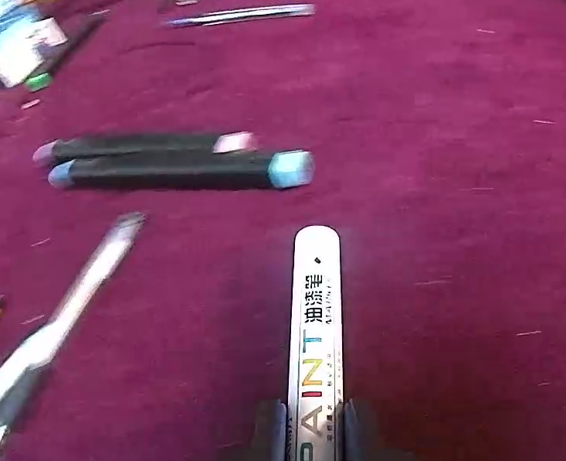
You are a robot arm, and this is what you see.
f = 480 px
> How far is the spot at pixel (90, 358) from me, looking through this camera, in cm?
17.2 cm
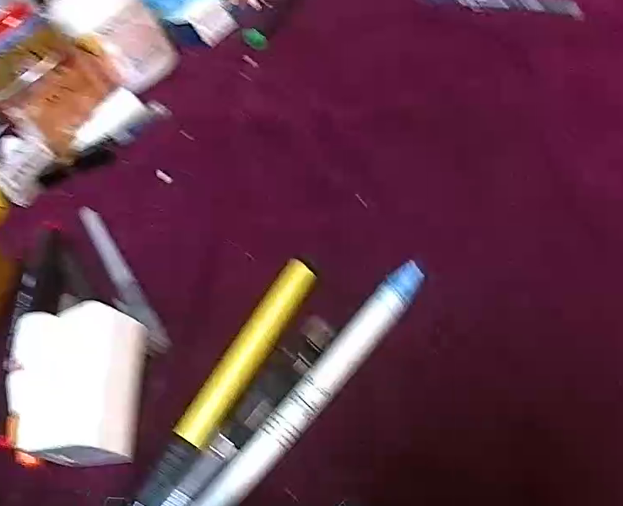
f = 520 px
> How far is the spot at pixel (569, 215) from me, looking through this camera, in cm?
19.5 cm
